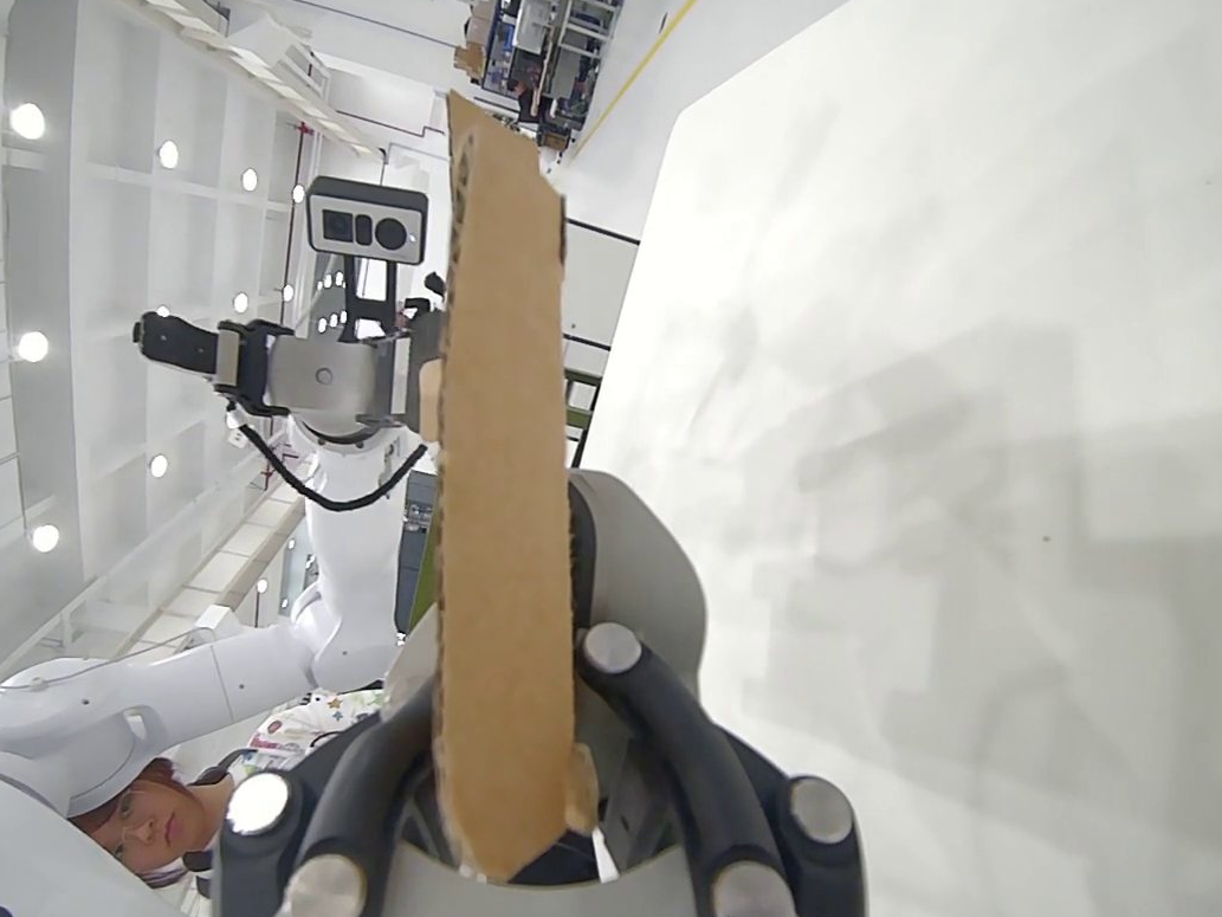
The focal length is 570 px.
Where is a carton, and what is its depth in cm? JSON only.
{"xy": [503, 444], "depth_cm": 8.0}
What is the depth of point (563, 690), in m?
0.077
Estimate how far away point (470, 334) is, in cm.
8.1
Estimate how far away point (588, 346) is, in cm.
159.5
